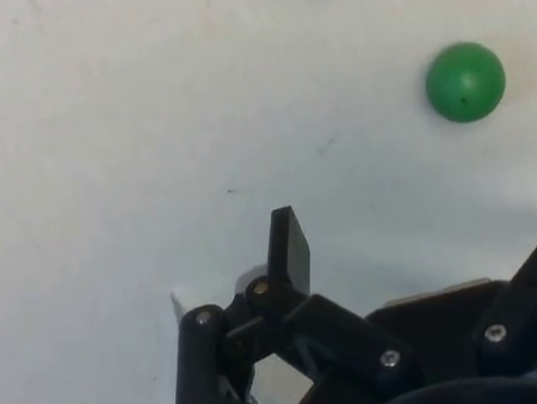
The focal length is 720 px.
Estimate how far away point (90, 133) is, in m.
0.468
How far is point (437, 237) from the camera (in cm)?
50.6
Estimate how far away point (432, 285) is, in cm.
53.2
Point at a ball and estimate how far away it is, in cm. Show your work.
Location: (465, 80)
Opposite edges: (425, 82), (505, 82)
Size in the image = 505 - 425 = 80 px
True size ~ 4.4 cm
Distance = focal length * true size / size in the image = 720 * 4.4 / 80 = 39.6 cm
